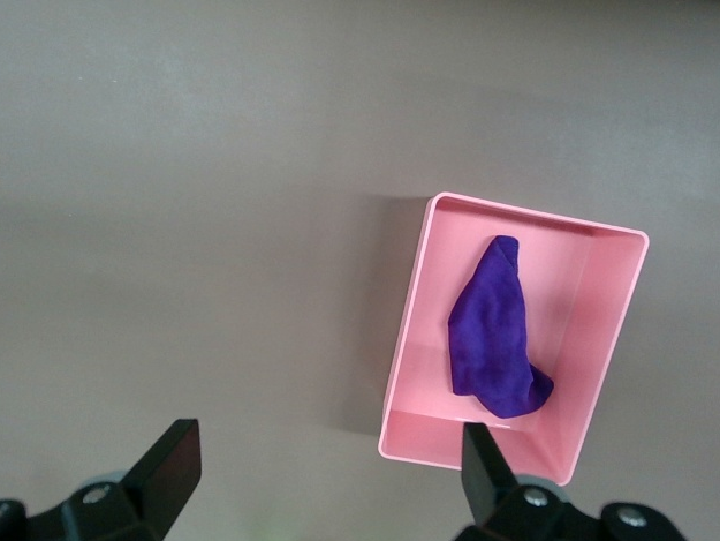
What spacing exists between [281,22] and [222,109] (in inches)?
4.87

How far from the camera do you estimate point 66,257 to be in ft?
1.937

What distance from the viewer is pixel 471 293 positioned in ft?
1.877

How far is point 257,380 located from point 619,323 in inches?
18.23

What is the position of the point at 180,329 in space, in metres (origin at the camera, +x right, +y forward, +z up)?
(-0.245, 0.609, -0.080)

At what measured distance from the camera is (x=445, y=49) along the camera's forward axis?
1.733 ft

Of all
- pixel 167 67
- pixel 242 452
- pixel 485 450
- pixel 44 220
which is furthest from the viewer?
pixel 242 452

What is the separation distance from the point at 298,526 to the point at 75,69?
2.280 ft

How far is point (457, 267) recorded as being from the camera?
58.4 cm

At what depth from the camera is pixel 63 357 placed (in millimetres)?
621

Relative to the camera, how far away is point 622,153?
1.807ft

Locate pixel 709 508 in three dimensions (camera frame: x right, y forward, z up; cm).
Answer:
(52.2, 65.6, -35.5)

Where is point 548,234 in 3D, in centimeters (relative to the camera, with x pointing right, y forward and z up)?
(24.5, 57.2, 4.6)

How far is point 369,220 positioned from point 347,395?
0.246 m

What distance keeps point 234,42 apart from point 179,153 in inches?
5.94

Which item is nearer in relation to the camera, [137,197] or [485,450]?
[485,450]

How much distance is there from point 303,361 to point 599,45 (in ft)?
1.789

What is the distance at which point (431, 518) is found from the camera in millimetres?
669

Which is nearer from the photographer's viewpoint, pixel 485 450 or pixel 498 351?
pixel 485 450

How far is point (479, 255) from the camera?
1.901ft

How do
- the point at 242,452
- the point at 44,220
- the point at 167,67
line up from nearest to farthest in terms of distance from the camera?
the point at 167,67 < the point at 44,220 < the point at 242,452

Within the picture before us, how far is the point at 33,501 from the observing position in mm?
672
